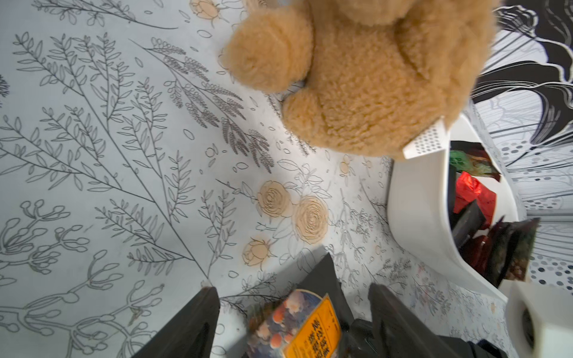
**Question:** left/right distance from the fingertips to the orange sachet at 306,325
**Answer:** 1.2 cm to the right

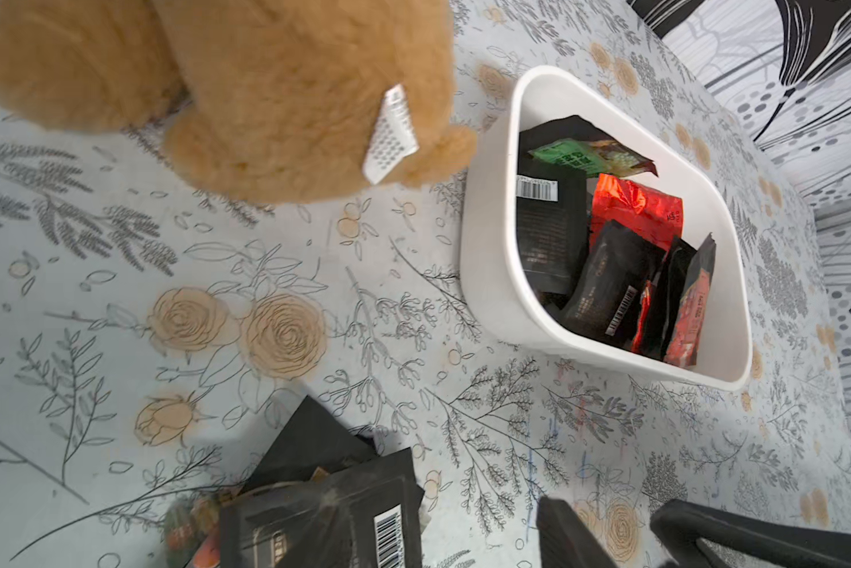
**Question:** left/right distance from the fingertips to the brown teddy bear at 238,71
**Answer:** 6.4 cm to the left

